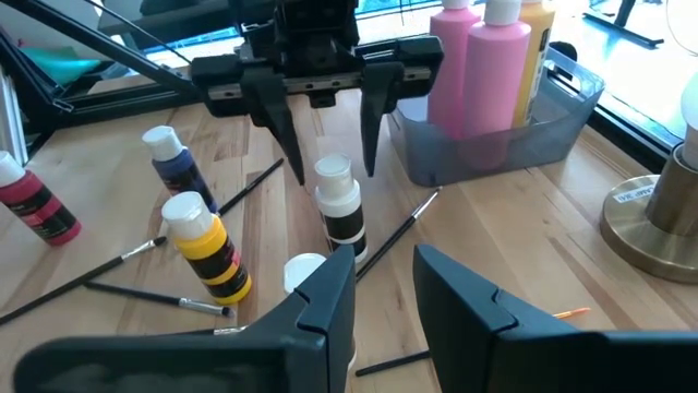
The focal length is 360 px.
If we keep only the pixel columns to the left of the white cap at 160,140's center, is the white-capped small bottle at 338,190's center kept?
Answer:
no
Which side of the white cap at 160,140 would you tap to send it toward the middle of the picture, left or right?
Answer:
left
